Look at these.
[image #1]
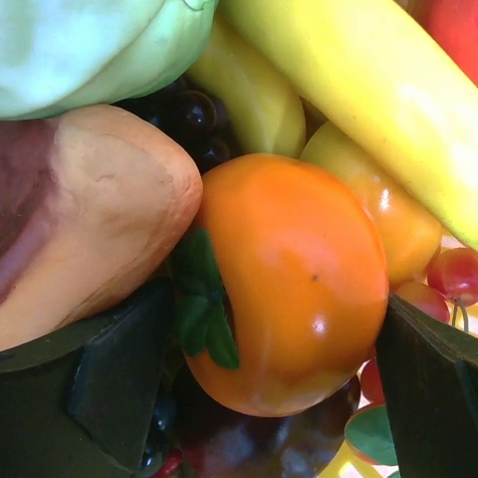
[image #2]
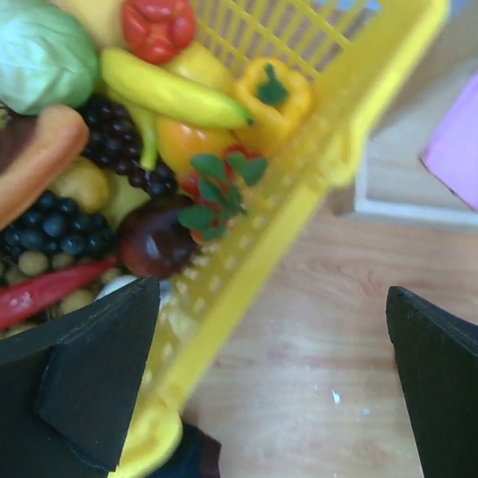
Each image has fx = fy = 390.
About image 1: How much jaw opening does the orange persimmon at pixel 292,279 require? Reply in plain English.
Probably around 6.3 centimetres.
